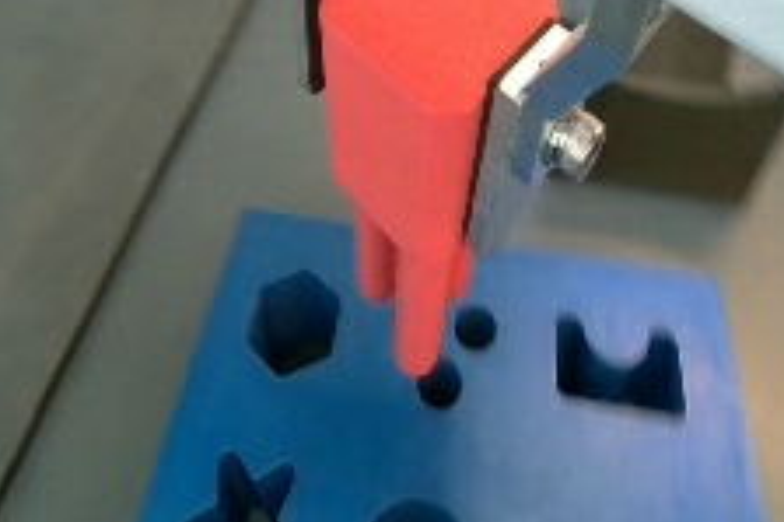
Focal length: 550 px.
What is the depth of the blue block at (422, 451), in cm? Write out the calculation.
True size ≈ 22.8 cm
Edge pixels: (162, 451), (747, 451)
Apparent size = 747 − 162 = 585 px
Distance from the camera = focal length × true size / apparent size = 550 × 22.8 / 585 = 21.4 cm
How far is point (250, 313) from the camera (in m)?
0.250
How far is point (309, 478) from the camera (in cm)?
21.2
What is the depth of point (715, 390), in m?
0.219
